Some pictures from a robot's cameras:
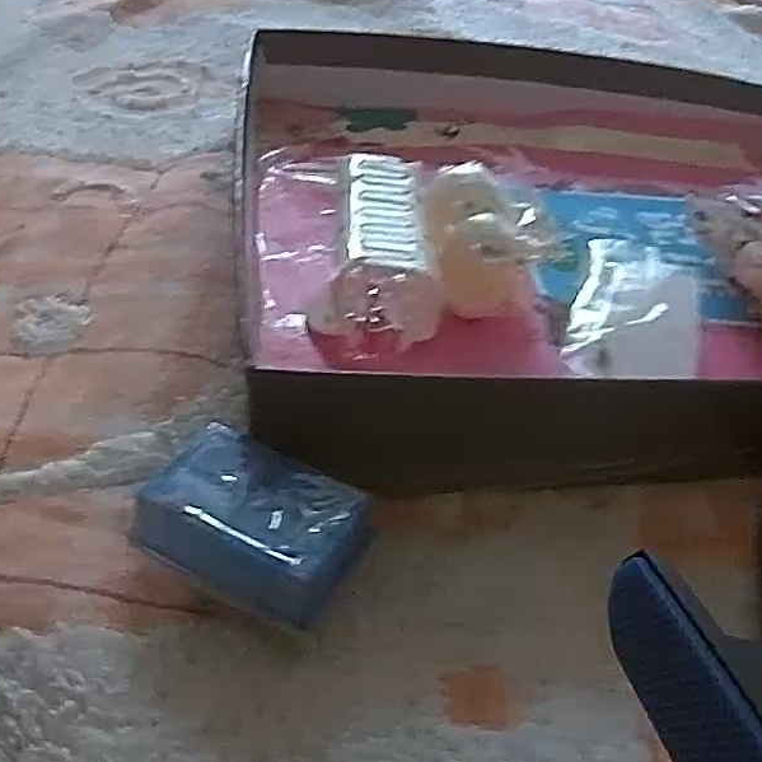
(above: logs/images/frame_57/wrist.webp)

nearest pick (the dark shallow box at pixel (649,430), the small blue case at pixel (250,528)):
The small blue case
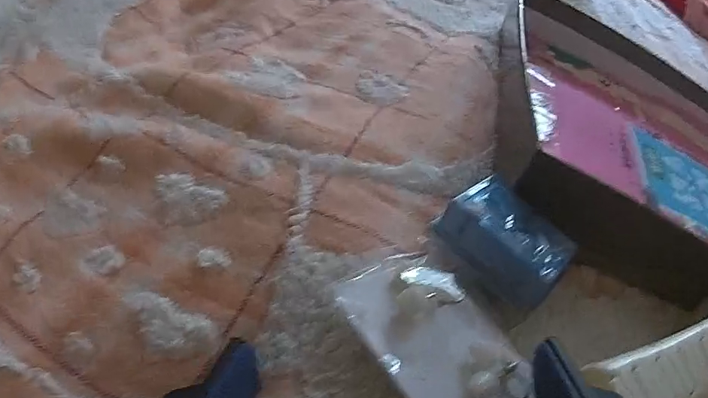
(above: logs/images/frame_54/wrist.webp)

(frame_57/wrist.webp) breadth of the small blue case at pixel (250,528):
4.3 cm
